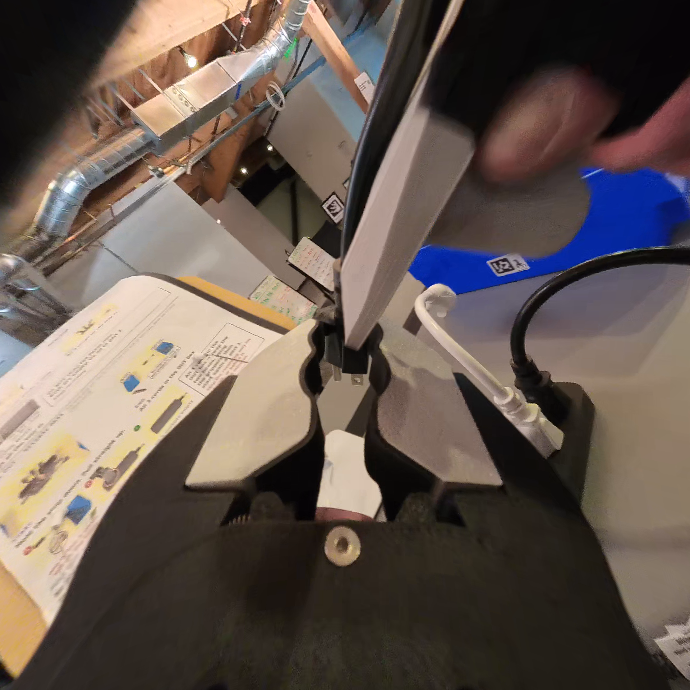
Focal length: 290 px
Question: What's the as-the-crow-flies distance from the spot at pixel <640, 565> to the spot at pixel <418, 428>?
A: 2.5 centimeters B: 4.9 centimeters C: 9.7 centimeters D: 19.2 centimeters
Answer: D: 19.2 centimeters

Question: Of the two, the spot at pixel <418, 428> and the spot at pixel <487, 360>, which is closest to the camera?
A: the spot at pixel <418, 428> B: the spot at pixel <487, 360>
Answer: A: the spot at pixel <418, 428>

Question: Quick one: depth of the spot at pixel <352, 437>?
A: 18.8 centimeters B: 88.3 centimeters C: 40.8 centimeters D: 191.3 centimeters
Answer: C: 40.8 centimeters

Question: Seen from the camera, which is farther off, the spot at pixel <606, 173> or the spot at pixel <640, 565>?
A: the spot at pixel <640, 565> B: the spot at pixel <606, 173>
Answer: B: the spot at pixel <606, 173>

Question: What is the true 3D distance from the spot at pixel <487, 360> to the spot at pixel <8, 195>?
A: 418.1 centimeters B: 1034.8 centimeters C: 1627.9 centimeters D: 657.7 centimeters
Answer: A: 418.1 centimeters

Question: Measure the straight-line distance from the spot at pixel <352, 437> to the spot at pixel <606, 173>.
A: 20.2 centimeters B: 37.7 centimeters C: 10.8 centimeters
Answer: B: 37.7 centimeters

